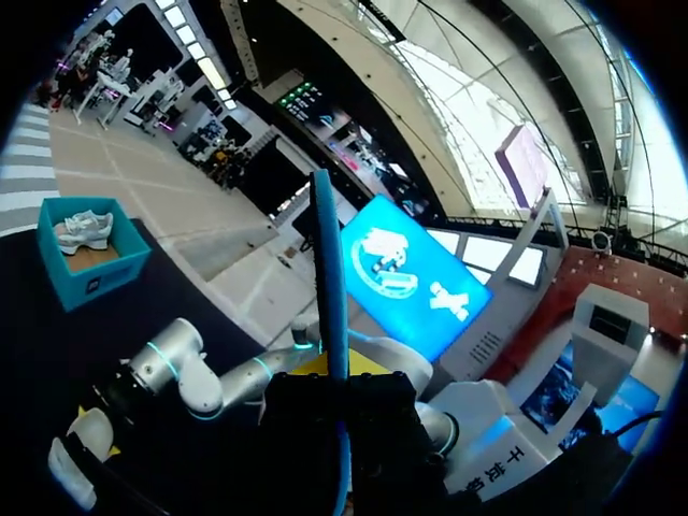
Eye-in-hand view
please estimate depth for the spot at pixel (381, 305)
approximately 4.6 feet

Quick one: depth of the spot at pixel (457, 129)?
approximately 14.2 feet

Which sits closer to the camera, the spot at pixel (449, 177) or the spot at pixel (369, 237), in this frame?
the spot at pixel (369, 237)

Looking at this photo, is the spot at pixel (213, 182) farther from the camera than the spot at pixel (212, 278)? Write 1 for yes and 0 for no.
1

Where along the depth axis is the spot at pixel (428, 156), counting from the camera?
approximately 17.6 feet

